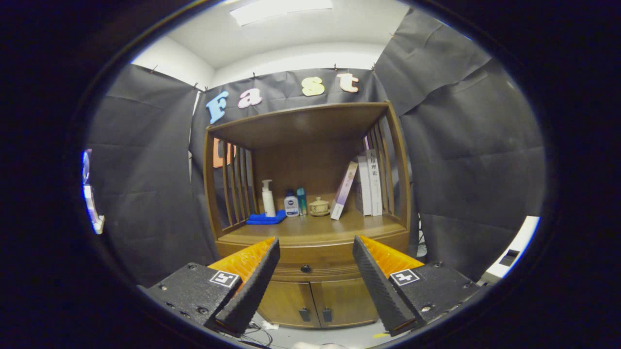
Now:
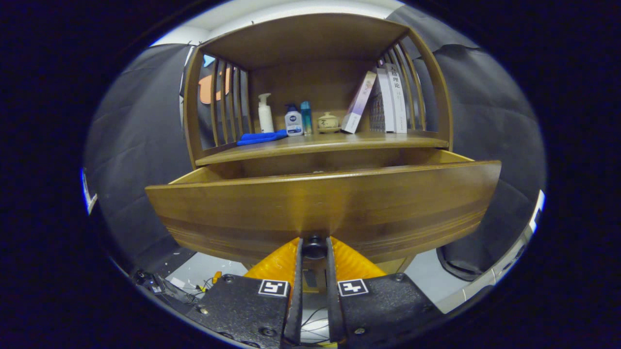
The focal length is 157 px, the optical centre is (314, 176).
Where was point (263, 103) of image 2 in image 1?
[266, 188]
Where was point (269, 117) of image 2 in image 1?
[271, 201]
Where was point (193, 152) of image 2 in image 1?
[215, 230]
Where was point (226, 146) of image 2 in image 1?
[239, 225]
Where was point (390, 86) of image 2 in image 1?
[368, 174]
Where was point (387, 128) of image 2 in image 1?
[365, 212]
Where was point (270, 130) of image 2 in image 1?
[273, 212]
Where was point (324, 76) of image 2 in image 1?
[316, 161]
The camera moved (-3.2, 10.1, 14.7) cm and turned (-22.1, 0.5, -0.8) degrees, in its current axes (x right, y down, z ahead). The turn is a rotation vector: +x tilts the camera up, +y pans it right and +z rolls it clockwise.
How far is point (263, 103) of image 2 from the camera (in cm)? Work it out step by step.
Same point in image 1: (266, 188)
Lens distortion: too large to triangulate
Depth ≈ 45.8 cm
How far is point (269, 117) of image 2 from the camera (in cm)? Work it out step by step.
Same point in image 1: (271, 201)
Lens distortion: too large to triangulate
Depth ≈ 48.2 cm
